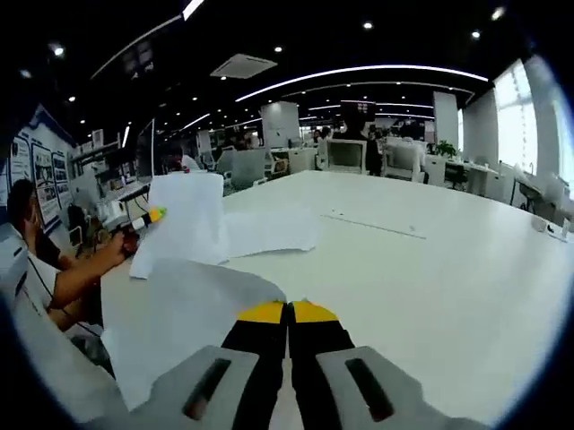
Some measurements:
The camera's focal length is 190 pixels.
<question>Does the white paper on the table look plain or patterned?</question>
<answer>The white paper looks plain, with no visible pattern.</answer>
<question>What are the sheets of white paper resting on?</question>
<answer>The sheets of white paper are resting on a large white table.</answer>
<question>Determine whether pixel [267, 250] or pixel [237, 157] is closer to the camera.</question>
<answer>Pixel [267, 250].</answer>
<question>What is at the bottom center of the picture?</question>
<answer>It is a gripper with two black fingers that have yellow tips.</answer>
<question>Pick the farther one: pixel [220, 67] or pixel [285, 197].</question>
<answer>Pixel [220, 67].</answer>
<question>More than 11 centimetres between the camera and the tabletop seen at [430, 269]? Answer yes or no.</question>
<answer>Yes.</answer>
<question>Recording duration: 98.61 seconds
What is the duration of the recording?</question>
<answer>The recording lasts 98.61 seconds.</answer>
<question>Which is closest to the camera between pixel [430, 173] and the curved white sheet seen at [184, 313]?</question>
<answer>The curved white sheet seen at [184, 313].</answer>
